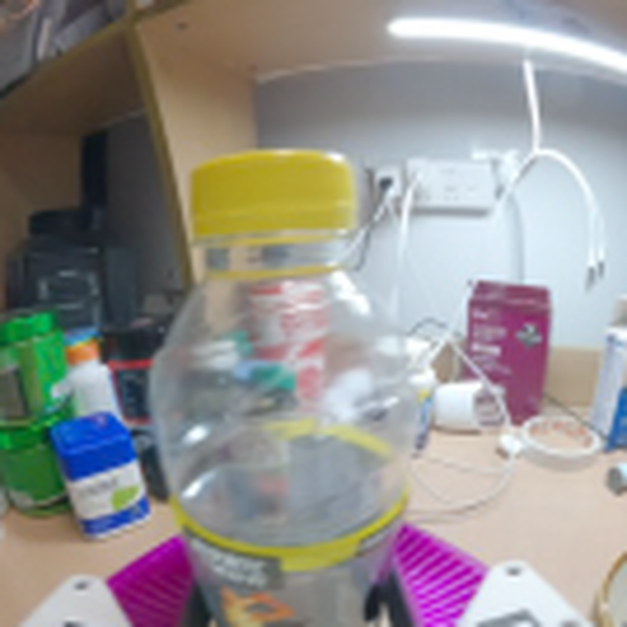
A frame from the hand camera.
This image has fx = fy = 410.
Input: Depth reading at the yellow cap at [278, 198]? Roughly is fine.
Output: 3 inches
Input: I want to know how far the wooden table at [568, 531] is from the camera. Roughly is fine.
Output: 10 inches
Input: camera to the dark red box at [507, 343] distance pls
Roughly is fine.
Output: 17 inches
Input: Estimate how far from the lens the spot at pixel [95, 460] is. Roughly is fine.
Output: 10 inches
Input: Which of the green bottle at [25, 400] or the spot at pixel [273, 348] is the shorter distance from the camera?
Output: The spot at pixel [273, 348]
Input: Distance between the spot at pixel [306, 357] and the blue label at [95, 446] please
Roughly is fine.
Output: 10 inches
